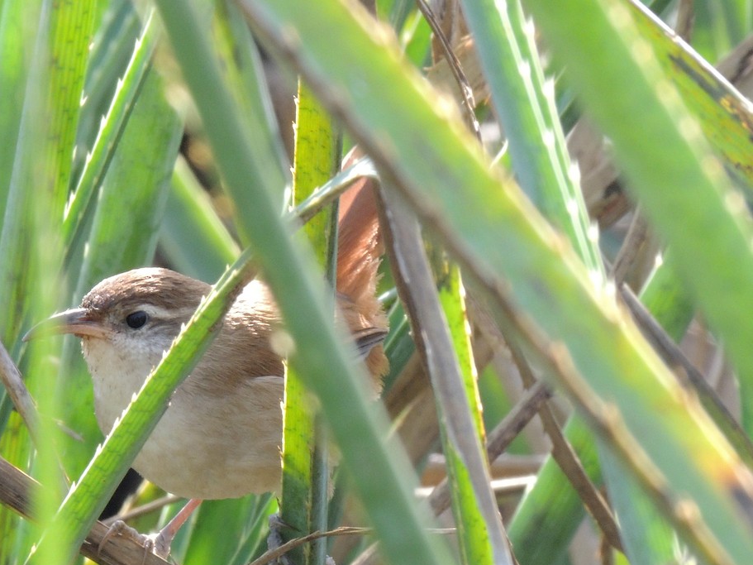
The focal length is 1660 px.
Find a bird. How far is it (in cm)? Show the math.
Location: (229, 371)
Edge pixels: (104, 427), (381, 248)
Apparent size = sqrt((381 - 104)^2 + (427 - 248)^2) = 330 px
True size: about 8.4 cm
Distance from the camera = focal length * true size / apparent size = 1660 * 8.4 / 330 = 42.3 cm
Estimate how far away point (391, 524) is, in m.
0.226
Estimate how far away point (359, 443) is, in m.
0.226
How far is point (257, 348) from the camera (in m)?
0.433
